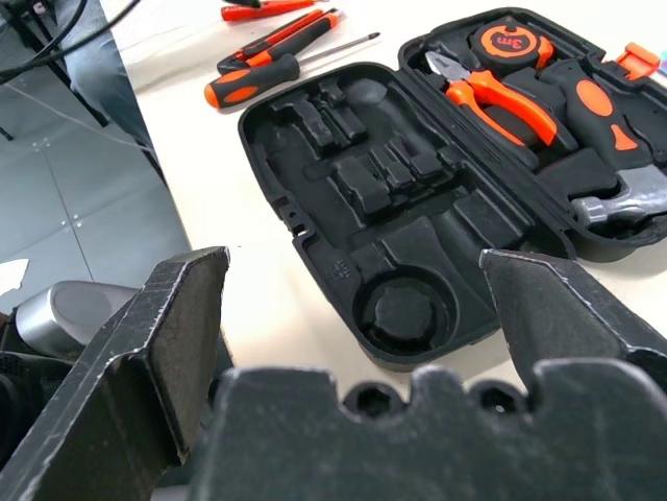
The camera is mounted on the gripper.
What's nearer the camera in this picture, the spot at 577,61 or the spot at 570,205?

spot at 570,205

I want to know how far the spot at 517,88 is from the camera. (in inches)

12.5

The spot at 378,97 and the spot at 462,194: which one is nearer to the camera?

spot at 462,194

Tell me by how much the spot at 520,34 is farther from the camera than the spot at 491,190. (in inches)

2.8

